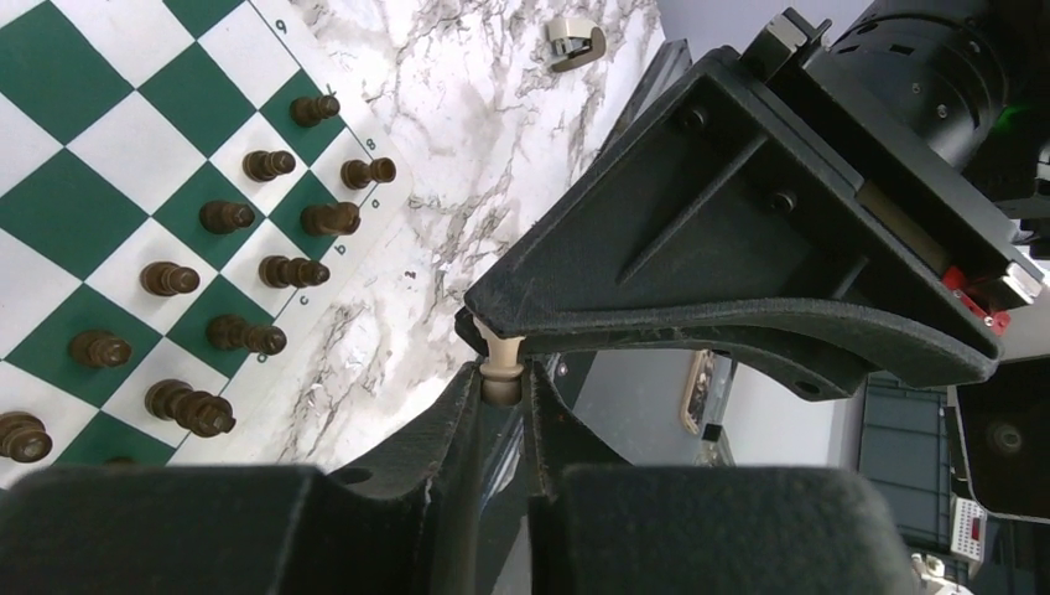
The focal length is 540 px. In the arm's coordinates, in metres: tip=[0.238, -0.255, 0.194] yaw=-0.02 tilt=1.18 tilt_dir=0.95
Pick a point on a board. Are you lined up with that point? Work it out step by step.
Board: at (151, 86)
Spot straight below the gripper: (247, 347)
Error right in the picture ≈ -0.025 m
Error up in the picture ≈ 0.113 m
Picture right, in the arm's axes = (cos(yaw), sin(yaw)) = (cos(-0.02), sin(-0.02)) = (1.000, -0.020)
Picture up, in the arm's axes = (-sin(yaw), cos(yaw)) = (0.020, 1.000)
Move = error right * picture right + error up * picture up = -0.025 * (1.000, -0.020) + 0.113 * (0.020, 1.000) = (-0.023, 0.114) m
New position = tip + move = (0.238, -0.255) + (-0.023, 0.114) = (0.215, -0.141) m
Distance to move = sqrt((-0.023)^2 + 0.114^2) = 0.116 m
Lined up (within 0.02 m)? 0.116 >= 0.02, so no
